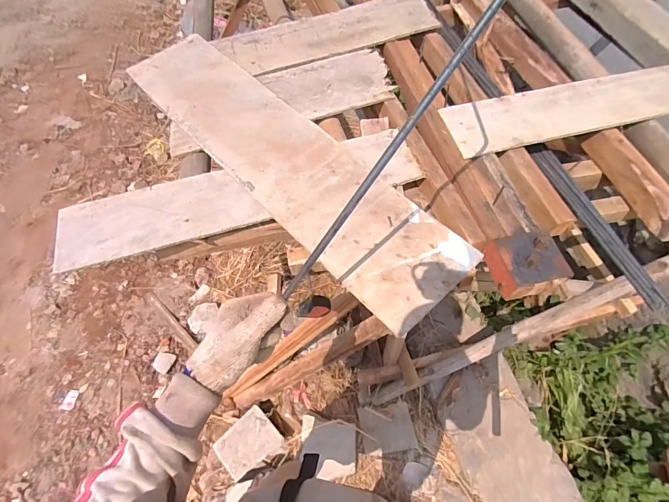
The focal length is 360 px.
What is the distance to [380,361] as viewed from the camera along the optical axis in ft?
5.024

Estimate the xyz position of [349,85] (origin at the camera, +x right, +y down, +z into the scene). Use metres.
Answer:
(0.035, -0.384, 0.845)

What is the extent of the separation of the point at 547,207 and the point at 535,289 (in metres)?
0.158

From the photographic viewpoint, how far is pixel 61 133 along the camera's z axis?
2.304 metres

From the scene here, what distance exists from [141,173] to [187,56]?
4.753 ft

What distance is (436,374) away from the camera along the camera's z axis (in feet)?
4.417

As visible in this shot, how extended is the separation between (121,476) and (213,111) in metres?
0.710

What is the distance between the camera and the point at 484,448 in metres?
1.313

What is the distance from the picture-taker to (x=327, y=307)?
799 millimetres

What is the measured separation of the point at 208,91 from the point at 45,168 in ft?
6.250

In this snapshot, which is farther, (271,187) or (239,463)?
(239,463)

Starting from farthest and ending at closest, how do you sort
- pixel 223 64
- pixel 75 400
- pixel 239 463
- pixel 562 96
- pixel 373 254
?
pixel 75 400, pixel 239 463, pixel 223 64, pixel 562 96, pixel 373 254

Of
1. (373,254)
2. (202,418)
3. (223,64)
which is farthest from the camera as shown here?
(223,64)

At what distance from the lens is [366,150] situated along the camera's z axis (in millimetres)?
744

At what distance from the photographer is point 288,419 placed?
1412 mm

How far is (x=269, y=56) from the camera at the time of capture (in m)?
0.932

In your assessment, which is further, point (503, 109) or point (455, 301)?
point (455, 301)

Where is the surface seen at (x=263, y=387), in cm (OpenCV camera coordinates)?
(-27.2, 52.4, 139.3)

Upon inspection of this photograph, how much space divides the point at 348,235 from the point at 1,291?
2.026m

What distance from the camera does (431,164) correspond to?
71.0 centimetres

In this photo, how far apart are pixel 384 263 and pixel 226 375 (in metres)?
0.301

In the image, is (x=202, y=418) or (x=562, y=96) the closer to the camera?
(x=202, y=418)

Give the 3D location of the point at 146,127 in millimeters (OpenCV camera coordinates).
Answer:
(-1205, -790, 2334)
